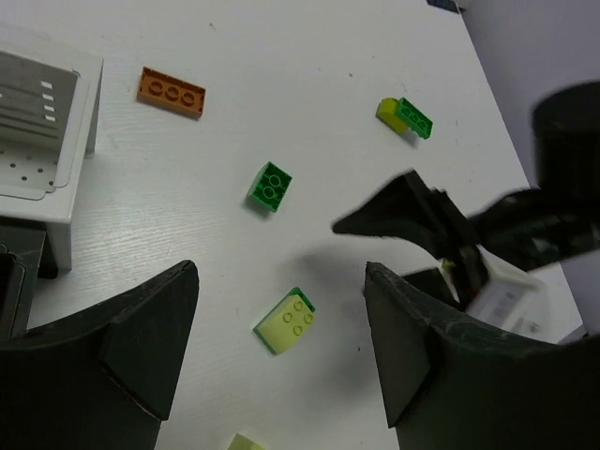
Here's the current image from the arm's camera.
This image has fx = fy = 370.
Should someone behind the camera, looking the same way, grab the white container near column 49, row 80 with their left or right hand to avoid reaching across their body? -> Left
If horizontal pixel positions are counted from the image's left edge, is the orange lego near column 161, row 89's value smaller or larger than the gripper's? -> Smaller
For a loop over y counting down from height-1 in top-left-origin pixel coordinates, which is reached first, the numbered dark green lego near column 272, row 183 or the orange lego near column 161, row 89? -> The numbered dark green lego
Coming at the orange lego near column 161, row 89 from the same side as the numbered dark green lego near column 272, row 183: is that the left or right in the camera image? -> Right
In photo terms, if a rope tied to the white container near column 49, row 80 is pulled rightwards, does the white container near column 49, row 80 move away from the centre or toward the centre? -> Toward the centre
